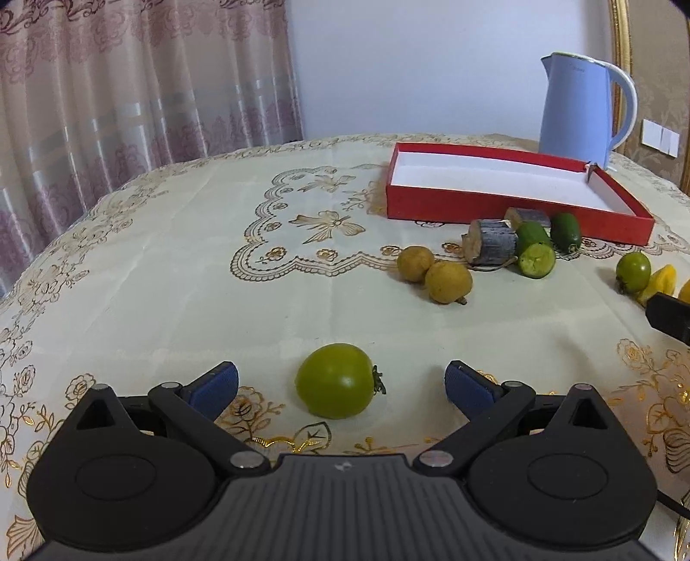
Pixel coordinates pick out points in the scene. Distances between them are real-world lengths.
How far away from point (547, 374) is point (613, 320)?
0.089 metres

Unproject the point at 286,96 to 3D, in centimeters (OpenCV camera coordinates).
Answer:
(-23.9, -80.8, 118.3)

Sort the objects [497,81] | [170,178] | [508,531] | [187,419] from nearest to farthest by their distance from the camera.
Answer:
[508,531] < [187,419] < [170,178] < [497,81]

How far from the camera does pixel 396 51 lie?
971mm

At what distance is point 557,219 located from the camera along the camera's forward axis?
0.246 m

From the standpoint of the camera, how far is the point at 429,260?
21.1 cm

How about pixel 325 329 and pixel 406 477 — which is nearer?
pixel 406 477

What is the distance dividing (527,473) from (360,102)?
1.347m

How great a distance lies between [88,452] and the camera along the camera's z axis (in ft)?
0.159

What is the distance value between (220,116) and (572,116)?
989 millimetres

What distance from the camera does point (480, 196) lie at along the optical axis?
0.858 ft

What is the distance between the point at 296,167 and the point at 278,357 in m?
0.370

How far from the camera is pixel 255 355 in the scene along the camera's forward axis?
17.9cm

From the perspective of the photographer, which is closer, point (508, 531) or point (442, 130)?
point (508, 531)

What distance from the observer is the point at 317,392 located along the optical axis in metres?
0.132

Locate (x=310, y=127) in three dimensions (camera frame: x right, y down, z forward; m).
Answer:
(-0.141, -0.692, 1.284)

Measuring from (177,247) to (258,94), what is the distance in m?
1.060

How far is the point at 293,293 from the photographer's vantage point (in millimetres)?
224

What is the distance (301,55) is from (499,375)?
139.1cm

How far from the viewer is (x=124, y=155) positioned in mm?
677

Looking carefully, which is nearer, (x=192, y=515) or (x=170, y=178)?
(x=192, y=515)

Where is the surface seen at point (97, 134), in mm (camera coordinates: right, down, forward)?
(-648, -403, 595)

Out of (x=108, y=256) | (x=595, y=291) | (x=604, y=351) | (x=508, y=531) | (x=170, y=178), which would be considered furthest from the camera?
(x=170, y=178)
